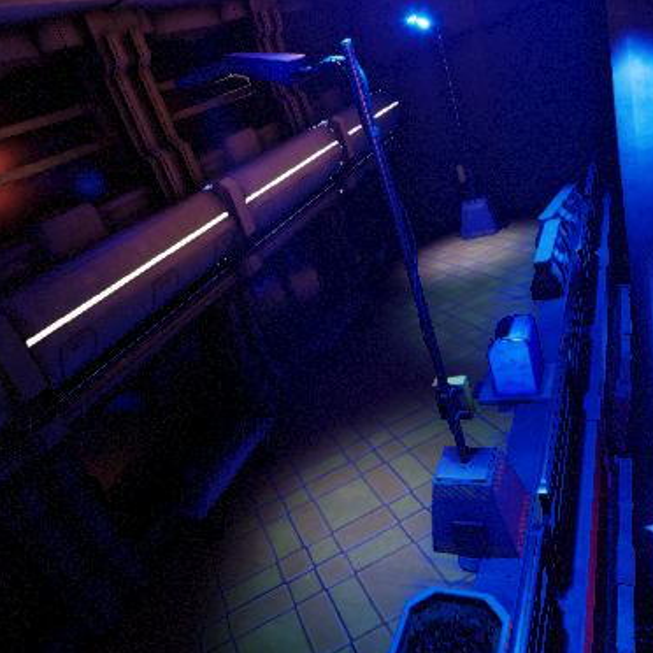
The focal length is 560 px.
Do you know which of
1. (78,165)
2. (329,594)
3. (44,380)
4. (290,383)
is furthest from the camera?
(290,383)

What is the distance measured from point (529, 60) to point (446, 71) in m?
2.53

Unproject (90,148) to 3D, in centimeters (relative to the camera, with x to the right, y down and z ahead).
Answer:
(-373, -277, 880)

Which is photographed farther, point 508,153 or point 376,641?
point 508,153

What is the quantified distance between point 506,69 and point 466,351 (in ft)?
30.8

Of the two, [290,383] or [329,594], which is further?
[290,383]

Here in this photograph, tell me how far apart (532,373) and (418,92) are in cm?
1119

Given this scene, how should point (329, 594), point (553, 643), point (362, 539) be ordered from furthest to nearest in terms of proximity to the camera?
1. point (362, 539)
2. point (329, 594)
3. point (553, 643)

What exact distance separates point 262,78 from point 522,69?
13.5m

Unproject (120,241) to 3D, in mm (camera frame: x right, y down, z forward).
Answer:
(-2930, -1181, 7859)

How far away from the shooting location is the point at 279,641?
260 inches

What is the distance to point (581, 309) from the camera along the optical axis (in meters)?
9.58

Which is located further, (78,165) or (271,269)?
(271,269)

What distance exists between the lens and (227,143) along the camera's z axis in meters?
11.5

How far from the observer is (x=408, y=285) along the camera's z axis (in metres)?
15.7

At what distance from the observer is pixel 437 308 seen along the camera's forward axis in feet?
45.1

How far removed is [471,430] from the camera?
359 inches

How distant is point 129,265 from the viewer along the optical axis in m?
7.67

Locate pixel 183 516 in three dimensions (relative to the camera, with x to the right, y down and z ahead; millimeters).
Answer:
(-2187, 2914, 8250)

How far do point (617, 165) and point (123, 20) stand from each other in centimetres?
1468

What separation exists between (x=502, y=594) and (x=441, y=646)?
1404 mm

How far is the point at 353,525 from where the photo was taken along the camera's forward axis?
26.3 ft

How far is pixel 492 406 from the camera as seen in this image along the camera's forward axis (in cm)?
954
